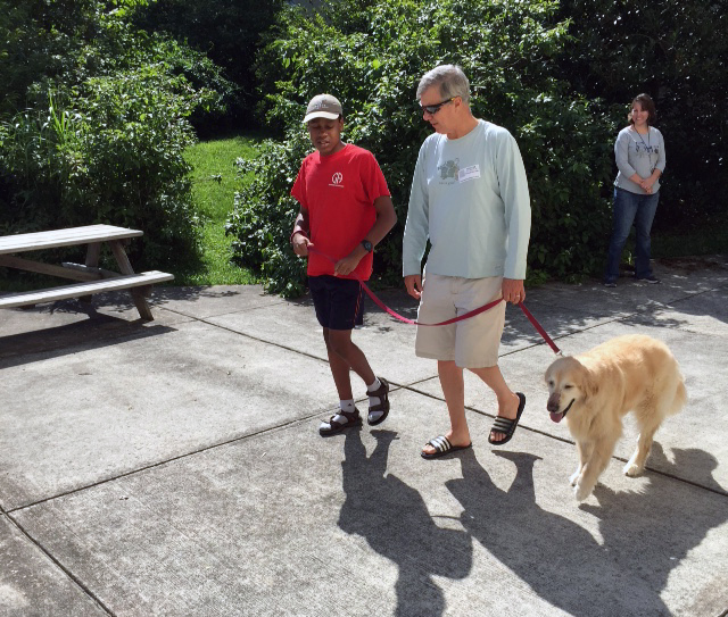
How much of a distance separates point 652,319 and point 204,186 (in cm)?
766

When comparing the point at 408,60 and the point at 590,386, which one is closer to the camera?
the point at 590,386

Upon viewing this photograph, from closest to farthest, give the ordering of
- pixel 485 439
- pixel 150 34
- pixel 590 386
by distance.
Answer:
pixel 590 386, pixel 485 439, pixel 150 34

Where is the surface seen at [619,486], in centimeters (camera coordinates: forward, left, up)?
(410, -124, -87)

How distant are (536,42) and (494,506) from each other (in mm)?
6543

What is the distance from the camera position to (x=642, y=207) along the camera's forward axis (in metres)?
8.71

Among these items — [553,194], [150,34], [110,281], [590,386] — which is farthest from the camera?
[150,34]

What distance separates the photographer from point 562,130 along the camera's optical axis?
28.9ft

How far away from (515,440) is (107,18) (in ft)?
33.0

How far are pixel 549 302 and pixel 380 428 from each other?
3517 mm

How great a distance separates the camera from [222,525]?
377cm

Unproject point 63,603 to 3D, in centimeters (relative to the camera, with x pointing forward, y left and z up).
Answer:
(319, 113, -112)

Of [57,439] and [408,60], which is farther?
[408,60]

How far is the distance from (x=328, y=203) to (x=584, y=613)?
2432mm

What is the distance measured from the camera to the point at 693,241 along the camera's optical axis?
35.3 feet

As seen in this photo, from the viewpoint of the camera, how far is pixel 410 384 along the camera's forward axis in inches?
223

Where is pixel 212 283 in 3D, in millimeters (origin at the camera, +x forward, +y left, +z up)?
(8844, 1590, 262)

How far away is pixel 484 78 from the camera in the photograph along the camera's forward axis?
8.68 m

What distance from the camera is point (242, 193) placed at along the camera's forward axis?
9.80m

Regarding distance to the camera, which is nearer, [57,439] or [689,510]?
[689,510]

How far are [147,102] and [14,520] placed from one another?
6.56m

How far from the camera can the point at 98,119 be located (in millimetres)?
9109

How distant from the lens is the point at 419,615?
307 centimetres
